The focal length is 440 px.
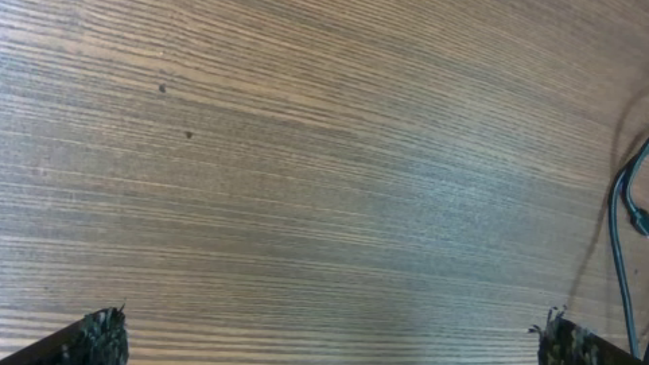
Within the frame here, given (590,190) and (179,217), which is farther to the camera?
(590,190)

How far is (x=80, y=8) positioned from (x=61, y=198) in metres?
0.089

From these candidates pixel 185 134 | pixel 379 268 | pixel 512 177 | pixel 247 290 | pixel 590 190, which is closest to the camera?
pixel 185 134

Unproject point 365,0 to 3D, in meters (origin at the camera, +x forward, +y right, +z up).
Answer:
(0.242, 0.023, 0.101)

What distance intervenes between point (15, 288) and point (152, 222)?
0.070 m

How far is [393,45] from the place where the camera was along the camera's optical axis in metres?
0.253

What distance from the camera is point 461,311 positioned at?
12.28 inches

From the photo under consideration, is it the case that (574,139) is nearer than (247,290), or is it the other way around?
(247,290)

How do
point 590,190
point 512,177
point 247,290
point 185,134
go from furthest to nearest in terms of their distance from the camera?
1. point 590,190
2. point 512,177
3. point 247,290
4. point 185,134

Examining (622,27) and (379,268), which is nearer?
(379,268)

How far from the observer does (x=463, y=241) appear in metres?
0.300

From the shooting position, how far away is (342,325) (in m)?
0.281

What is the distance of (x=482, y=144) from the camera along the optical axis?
0.945 feet

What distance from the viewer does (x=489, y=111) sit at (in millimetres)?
284

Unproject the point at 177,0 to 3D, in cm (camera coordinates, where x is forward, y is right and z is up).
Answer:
(21.2, -7.1, 8.7)

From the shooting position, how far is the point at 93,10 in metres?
0.202

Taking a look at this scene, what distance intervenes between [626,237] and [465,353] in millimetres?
174

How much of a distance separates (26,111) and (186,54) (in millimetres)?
76

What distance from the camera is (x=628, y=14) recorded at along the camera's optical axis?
0.307 meters

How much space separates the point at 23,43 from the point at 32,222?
3.24 inches

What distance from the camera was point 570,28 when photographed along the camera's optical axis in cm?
29.3

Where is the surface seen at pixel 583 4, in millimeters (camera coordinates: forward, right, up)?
(292, 179, 122)

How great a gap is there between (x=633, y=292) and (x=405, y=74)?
0.302 m
